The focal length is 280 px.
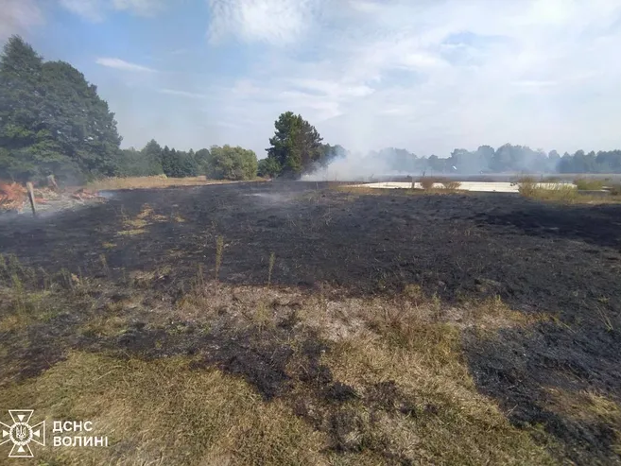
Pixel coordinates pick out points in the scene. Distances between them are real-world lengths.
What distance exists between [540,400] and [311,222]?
8972 mm

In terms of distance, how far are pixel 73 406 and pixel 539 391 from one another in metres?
4.33

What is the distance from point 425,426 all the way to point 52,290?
245 inches

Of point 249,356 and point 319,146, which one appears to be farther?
point 319,146

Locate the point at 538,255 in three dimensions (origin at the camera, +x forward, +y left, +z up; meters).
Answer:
(6.88, -5.51, -0.55)

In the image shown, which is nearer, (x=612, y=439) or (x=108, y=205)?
(x=612, y=439)

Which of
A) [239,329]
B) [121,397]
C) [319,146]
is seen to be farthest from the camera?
[319,146]

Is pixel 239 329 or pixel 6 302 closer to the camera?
pixel 239 329

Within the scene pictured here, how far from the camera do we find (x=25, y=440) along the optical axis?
7.26ft

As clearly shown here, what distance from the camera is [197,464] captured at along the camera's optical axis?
2000 mm

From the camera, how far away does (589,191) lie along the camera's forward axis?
21626 mm

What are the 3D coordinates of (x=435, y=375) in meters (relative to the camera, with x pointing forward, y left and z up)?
(2.96, -1.30, -1.49)

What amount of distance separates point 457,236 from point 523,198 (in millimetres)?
14142

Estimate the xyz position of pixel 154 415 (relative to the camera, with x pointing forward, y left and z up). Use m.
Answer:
(2.40, 1.34, -1.56)

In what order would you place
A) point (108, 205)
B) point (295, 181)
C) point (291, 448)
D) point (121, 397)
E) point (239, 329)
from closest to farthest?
point (291, 448)
point (121, 397)
point (239, 329)
point (108, 205)
point (295, 181)

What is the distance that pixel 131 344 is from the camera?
3466mm

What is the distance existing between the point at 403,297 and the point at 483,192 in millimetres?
22803

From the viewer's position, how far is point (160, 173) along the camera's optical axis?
48.5 metres

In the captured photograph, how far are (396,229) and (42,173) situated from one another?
96.7 feet

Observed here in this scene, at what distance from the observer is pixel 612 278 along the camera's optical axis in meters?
5.50

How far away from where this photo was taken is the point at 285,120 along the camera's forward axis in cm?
4149

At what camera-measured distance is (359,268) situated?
6.02 metres

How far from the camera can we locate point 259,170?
4554cm
